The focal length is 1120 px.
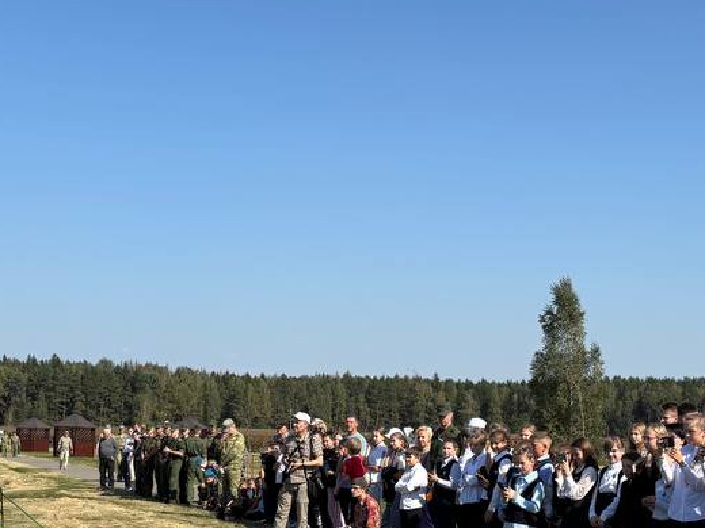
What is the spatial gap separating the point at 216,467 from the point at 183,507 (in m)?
2.06

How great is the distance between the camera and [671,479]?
11103 mm

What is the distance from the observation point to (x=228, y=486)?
2394cm

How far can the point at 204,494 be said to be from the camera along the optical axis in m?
27.5

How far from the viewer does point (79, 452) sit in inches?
2925

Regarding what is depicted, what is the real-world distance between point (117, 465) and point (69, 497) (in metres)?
7.02

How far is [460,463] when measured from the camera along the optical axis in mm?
15432

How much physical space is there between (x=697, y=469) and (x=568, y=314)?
203 ft

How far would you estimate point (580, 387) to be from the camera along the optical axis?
7035cm

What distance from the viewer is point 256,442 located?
79.0 m

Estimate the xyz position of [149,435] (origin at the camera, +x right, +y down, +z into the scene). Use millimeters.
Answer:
(-6311, 5400, 34446)

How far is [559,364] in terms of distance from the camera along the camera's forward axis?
235 ft

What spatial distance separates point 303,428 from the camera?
2019cm

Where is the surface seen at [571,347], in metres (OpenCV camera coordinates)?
(14.09, 5.51, 71.68)

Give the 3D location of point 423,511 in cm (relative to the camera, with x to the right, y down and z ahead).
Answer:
(108, 379, 1675)

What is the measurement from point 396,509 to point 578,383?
55.3 metres
